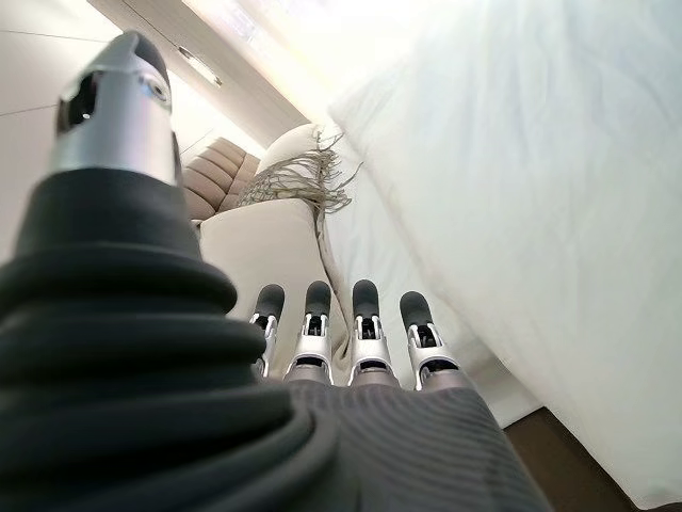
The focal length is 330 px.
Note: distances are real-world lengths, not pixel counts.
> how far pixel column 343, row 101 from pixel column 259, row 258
approximately 68.3 cm
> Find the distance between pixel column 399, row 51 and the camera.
approximately 82.3 cm
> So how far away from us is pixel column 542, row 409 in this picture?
approximately 42.0 cm
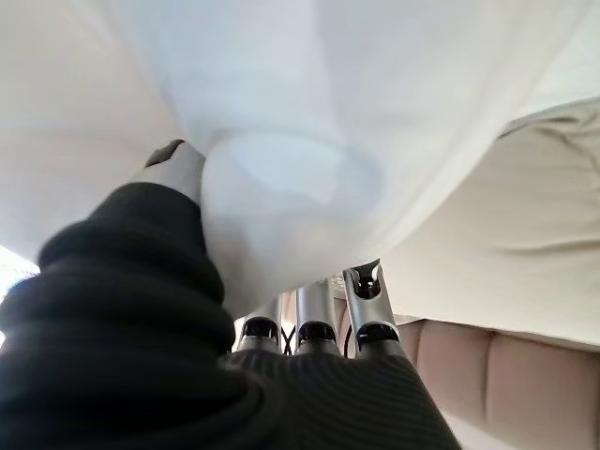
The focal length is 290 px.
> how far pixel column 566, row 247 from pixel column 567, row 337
approximately 17.1 cm
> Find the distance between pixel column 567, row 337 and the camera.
approximately 44.9 cm
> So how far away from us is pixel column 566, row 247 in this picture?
approximately 38.5 cm
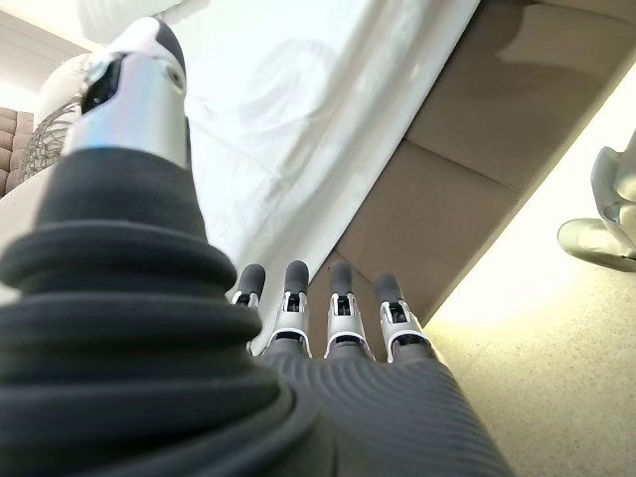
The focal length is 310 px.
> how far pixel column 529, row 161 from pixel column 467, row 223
approximately 9.4 cm
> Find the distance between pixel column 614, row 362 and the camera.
approximately 41.5 cm
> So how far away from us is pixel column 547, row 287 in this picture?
approximately 48.0 cm
